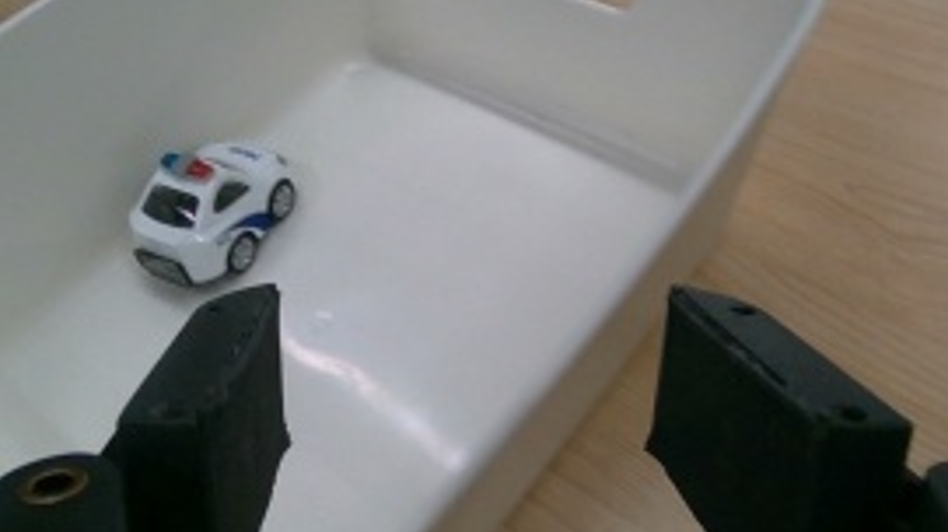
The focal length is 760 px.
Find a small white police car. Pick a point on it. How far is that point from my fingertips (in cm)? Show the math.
Where the fingertips would meet: pixel (464, 344), depth ≈ 11.2 cm
Small white police car: pixel (218, 194), depth ≈ 26.6 cm
Ahead = object depth − fingertip depth = 26.6 − 11.2 = 15.4 cm
Right of the fingertips ≈ -7.4 cm
Down from the fingertips ≈ -4.3 cm
Distance = √(ahead² + right² + down²) = √(15.4² + (-7.4)² + (-4.3)²) = 17.6 cm
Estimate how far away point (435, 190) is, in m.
0.294
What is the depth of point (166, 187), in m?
0.266
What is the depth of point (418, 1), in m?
0.310
